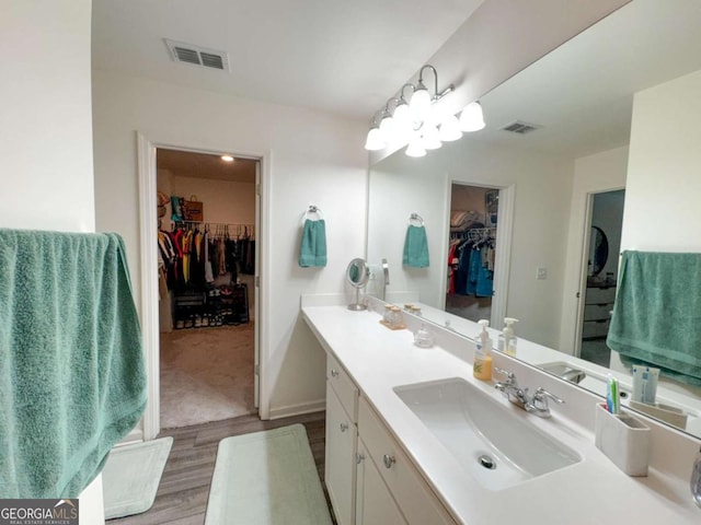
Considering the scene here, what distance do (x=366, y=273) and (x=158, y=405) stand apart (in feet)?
6.01

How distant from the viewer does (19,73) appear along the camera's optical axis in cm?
59

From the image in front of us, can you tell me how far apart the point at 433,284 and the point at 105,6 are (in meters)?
2.15

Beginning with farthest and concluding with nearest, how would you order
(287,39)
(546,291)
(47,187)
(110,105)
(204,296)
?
1. (204,296)
2. (110,105)
3. (287,39)
4. (546,291)
5. (47,187)

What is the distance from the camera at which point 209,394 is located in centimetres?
254

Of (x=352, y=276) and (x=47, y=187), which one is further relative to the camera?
(x=352, y=276)

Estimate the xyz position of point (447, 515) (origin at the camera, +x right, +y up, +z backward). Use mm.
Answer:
(207, -541, -600)

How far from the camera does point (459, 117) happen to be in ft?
4.64

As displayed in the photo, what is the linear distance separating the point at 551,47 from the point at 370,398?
136 centimetres

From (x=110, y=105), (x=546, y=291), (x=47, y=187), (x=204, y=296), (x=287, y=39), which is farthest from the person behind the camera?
(x=204, y=296)

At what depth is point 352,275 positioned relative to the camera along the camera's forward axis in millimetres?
2398

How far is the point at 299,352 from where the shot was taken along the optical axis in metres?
2.33

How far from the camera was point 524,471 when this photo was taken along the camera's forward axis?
0.84 m

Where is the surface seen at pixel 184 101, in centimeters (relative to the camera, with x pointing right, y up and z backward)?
(-114, 111, -193)

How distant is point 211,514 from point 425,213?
204 centimetres

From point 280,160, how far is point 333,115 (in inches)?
22.4

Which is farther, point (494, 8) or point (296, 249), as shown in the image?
point (296, 249)

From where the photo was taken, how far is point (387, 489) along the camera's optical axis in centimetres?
85

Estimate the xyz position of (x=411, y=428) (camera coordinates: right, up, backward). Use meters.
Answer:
(0.18, -0.48, -0.82)

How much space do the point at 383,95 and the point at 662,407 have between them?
206 cm

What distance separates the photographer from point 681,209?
2.34 ft

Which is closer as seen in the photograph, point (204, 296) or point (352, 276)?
point (352, 276)

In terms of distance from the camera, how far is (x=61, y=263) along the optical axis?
645mm
